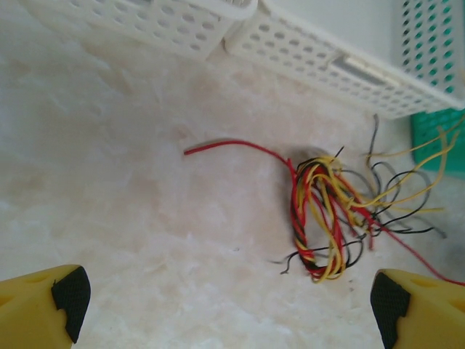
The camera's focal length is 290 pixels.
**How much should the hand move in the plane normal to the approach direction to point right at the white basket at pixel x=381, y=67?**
Right 12.8 centimeters, up 5.0 centimeters

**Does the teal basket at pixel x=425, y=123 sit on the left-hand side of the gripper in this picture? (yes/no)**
No

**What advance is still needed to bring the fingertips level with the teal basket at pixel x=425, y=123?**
~28.1 centimeters

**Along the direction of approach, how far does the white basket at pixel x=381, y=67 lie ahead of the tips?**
~18.8 centimeters

